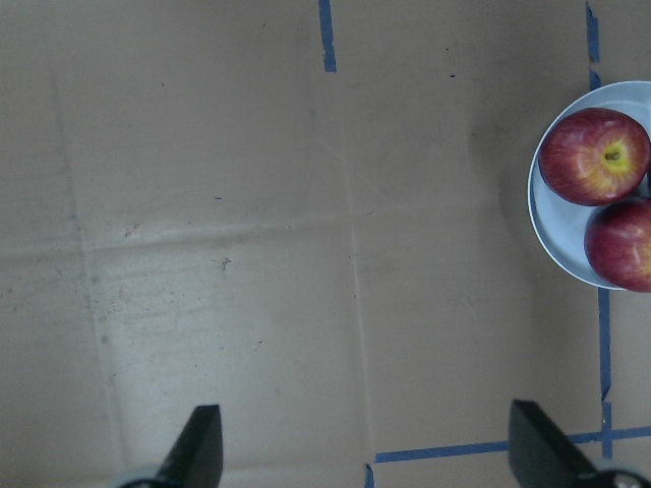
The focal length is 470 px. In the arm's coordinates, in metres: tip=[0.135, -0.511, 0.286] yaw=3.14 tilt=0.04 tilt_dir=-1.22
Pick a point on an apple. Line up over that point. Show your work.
Apple: pixel (595, 153)
Where the gripper would land: (346, 290)
Gap right in the image ~ 0.191 m
Gap up in the image ~ 0.114 m
Image right, in the arm's axes = (cos(yaw), sin(yaw)) = (cos(3.14), sin(3.14)) = (-1.000, 0.002)
Image up, in the arm's axes = (-sin(yaw), cos(yaw)) = (-0.002, -1.000)
Move = gap right * image right + gap up * image up = 0.191 * (-1.000, 0.002) + 0.114 * (-0.002, -1.000) = (-0.191, -0.114) m
New position = tip + move = (0.135, -0.511) + (-0.191, -0.114) = (-0.056, -0.625) m
Distance to move = sqrt((-0.191)**2 + (-0.114)**2) = 0.222 m
Lined up already (within 0.02 m)? 0.222 >= 0.02, so no
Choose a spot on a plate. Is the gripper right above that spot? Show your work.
Plate: pixel (559, 221)
Where the gripper would land: (346, 290)
Gap right in the image ~ 0.194 m
Gap up in the image ~ 0.061 m
Image right, in the arm's axes = (cos(yaw), sin(yaw)) = (cos(3.14), sin(3.14)) = (-1.000, 0.002)
Image up, in the arm's axes = (-sin(yaw), cos(yaw)) = (-0.002, -1.000)
Move = gap right * image right + gap up * image up = 0.194 * (-1.000, 0.002) + 0.061 * (-0.002, -1.000) = (-0.194, -0.061) m
New position = tip + move = (0.135, -0.511) + (-0.194, -0.061) = (-0.059, -0.572) m
Distance to move = sqrt((-0.194)**2 + (-0.061)**2) = 0.203 m
Lined up (within 0.02 m)? 0.203 >= 0.02, so no
